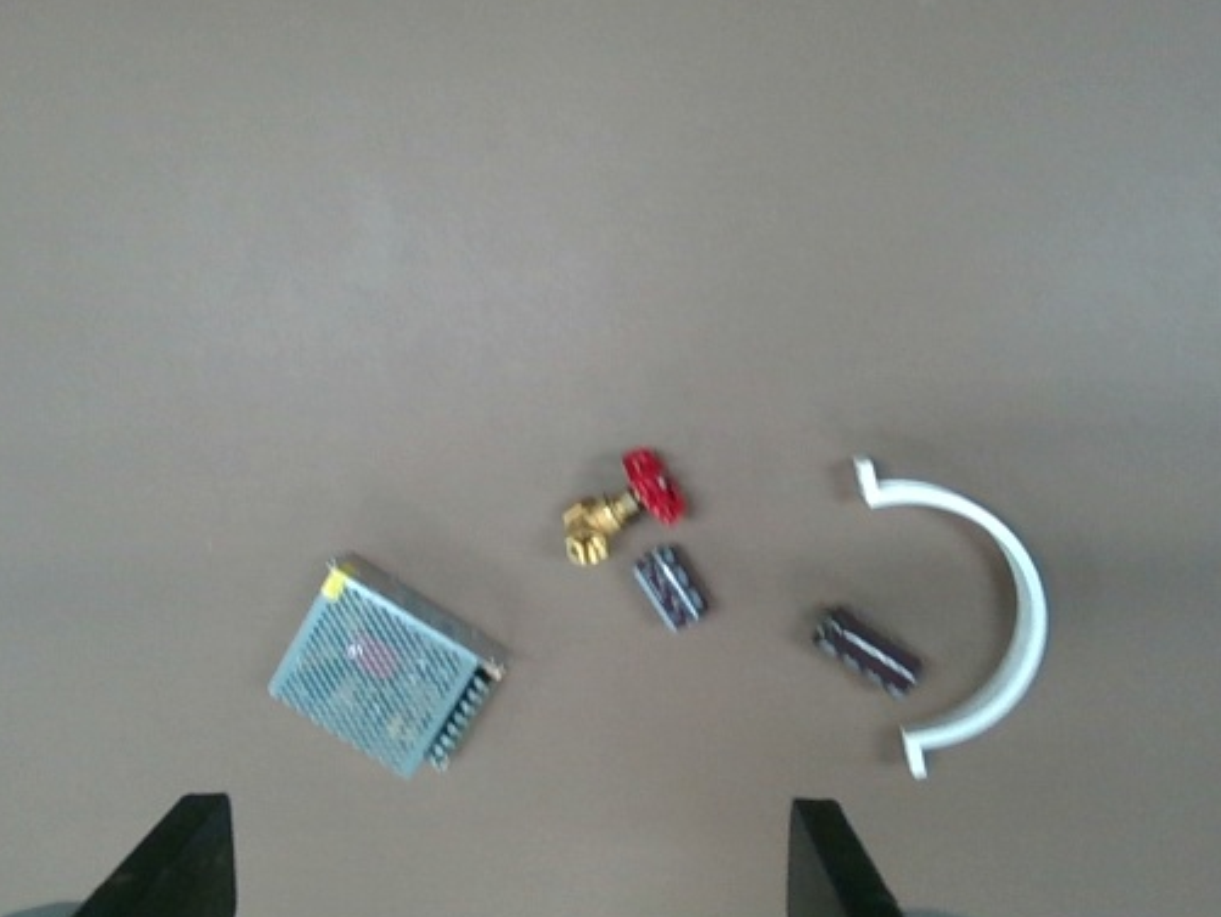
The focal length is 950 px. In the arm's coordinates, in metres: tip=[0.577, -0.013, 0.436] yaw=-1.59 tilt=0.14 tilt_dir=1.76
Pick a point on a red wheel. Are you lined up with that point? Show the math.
Red wheel: at (650, 482)
Going straight down, the gripper lands at: (652, 509)
Offset right in the image ≈ 0.002 m
Offset up in the image ≈ 0.021 m
Image right, in the arm's axes = (cos(yaw), sin(yaw)) = (cos(-1.59), sin(-1.59)) = (-0.019, -1.000)
Image up, in the arm's axes = (-sin(yaw), cos(yaw)) = (1.000, -0.019)
Move = offset right × image right + offset up × image up = 0.002 × (-0.019, -1.000) + 0.021 × (1.000, -0.019) = (0.021, -0.002) m
New position = tip + move = (0.577, -0.013) + (0.021, -0.002) = (0.598, -0.015) m
Length of the move = √(0.021² + (-0.002)²) = 0.021 m
Lined up (within 0.02 m)? 0.021 ≥ 0.02, so no
